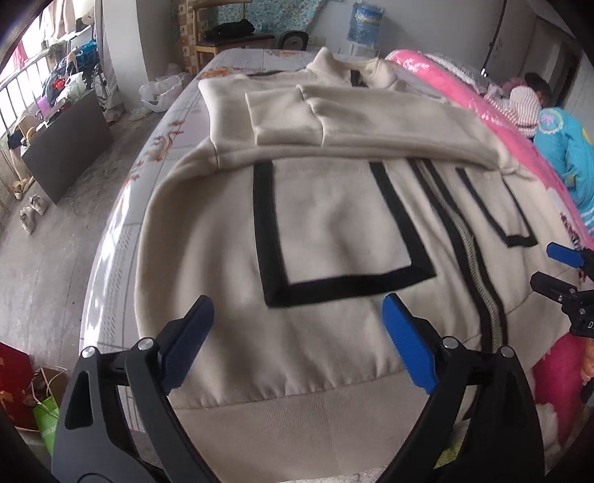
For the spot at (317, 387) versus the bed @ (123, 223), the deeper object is the bed @ (123, 223).
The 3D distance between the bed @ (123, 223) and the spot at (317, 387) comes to nineteen centimetres.
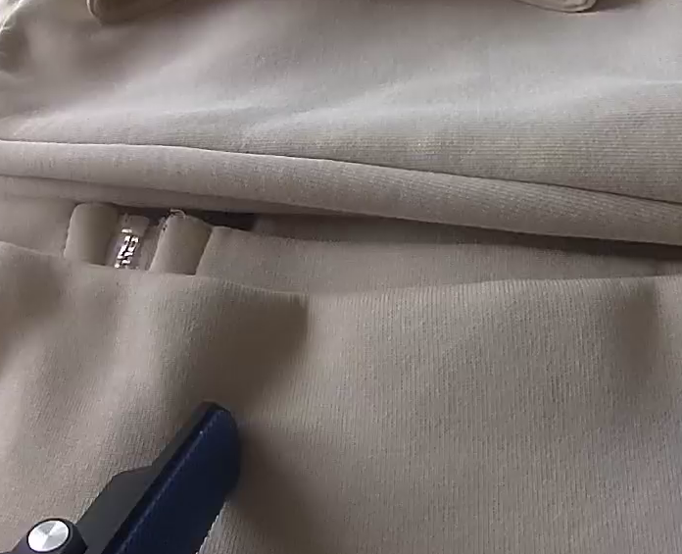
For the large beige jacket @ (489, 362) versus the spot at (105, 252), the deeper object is the spot at (105, 252).
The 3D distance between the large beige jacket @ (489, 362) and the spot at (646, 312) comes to three centimetres.
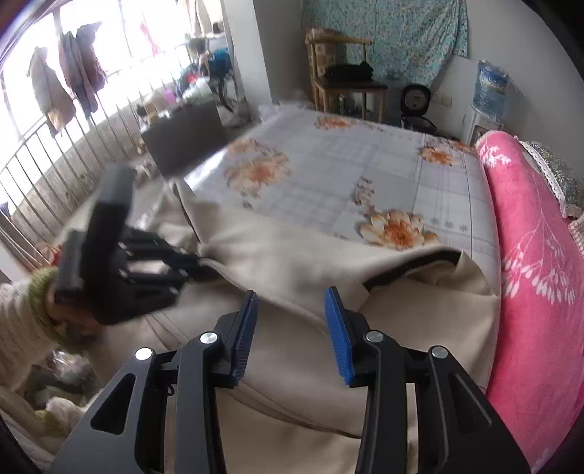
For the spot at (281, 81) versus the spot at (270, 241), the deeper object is the spot at (281, 81).
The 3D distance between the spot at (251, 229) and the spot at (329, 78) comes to one hundred thirty-seven centimetres.
